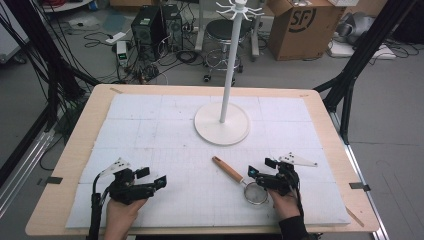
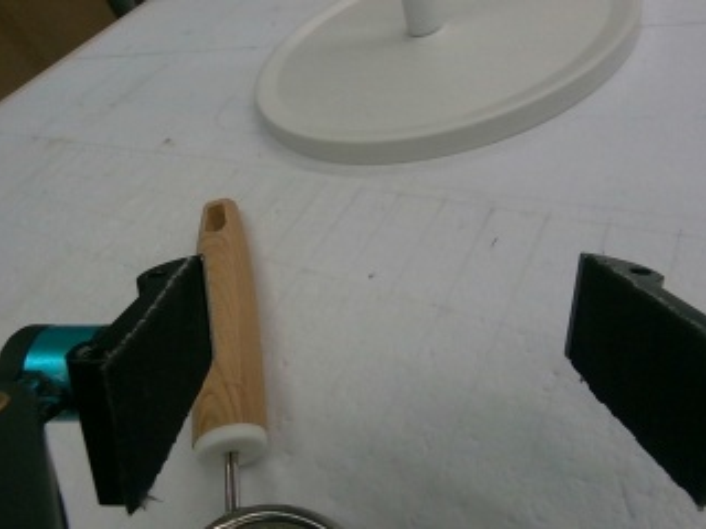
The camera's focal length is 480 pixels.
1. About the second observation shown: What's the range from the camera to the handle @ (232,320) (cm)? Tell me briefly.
I'd estimate 15.6 cm.
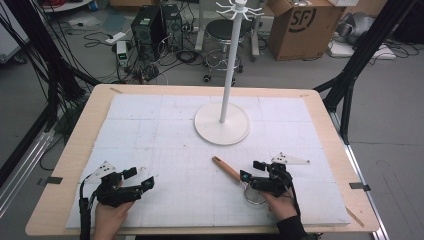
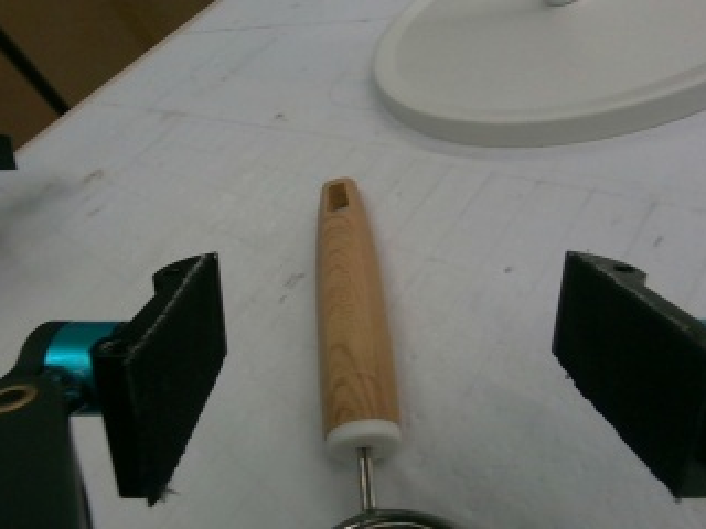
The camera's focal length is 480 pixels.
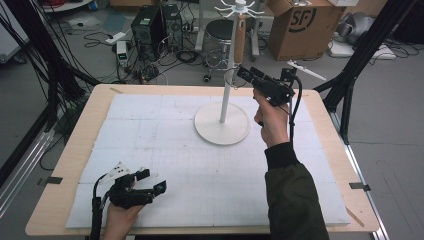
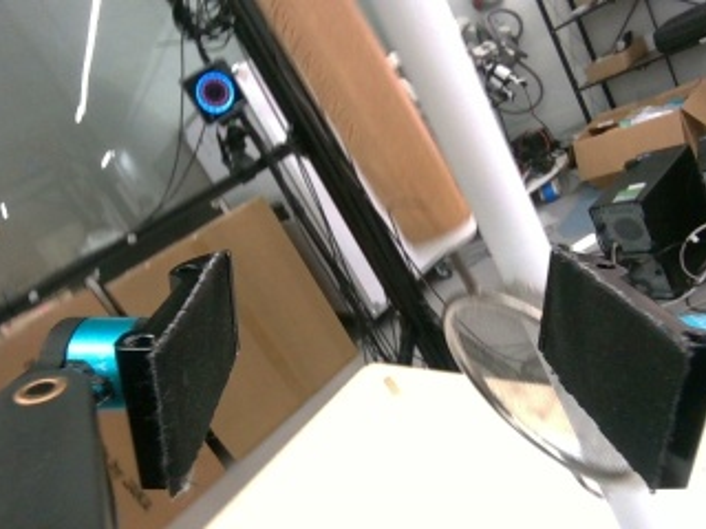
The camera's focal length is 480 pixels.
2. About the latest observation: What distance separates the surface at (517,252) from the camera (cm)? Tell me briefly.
The surface at (517,252) sits about 16.1 cm away.
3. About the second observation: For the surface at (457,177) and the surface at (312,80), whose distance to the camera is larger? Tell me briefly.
The surface at (312,80), by depth.
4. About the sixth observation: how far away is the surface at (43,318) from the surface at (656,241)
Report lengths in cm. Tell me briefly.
Close to 206.7 cm.
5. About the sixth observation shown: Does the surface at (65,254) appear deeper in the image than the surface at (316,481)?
Yes
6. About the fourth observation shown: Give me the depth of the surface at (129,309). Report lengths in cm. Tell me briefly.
22.3 cm, roughly.
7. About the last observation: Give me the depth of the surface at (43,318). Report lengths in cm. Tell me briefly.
170.2 cm, roughly.
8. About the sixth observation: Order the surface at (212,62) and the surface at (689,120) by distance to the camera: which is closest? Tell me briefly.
Should be the surface at (212,62).
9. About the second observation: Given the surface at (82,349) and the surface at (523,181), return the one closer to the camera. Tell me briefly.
The surface at (82,349) is closest.
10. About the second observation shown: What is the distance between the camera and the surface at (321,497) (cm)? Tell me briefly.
Roughly 12.7 cm.
